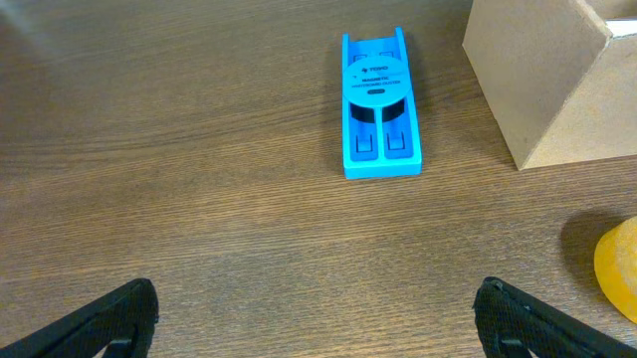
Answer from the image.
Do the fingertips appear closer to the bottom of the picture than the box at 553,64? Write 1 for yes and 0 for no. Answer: 1
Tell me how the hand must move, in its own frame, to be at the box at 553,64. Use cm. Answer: right 12.2; up 5.3; forward 10.4
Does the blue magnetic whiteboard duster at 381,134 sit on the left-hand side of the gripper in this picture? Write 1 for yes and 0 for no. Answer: 0
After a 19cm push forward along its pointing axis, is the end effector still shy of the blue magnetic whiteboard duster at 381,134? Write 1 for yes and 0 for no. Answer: 0
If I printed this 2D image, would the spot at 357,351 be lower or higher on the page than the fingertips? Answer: lower
